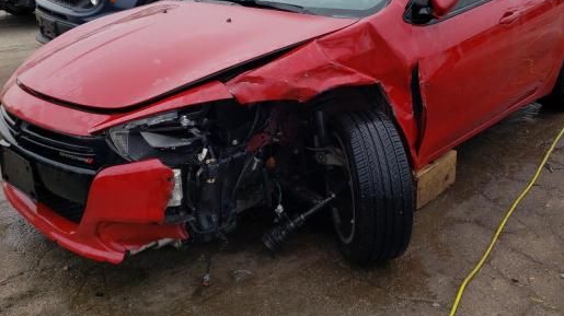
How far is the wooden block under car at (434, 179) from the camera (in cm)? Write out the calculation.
Edge pixels: (455, 150), (417, 209)
Physical span: about 40.1 cm
Span in the image = sqrt((455 - 417)^2 + (209 - 150)^2) = 70 px
Focal length: about 580 px
Distance from the camera = focal length * physical span / span in the image = 580 * 40.1 / 70 = 332.3 cm
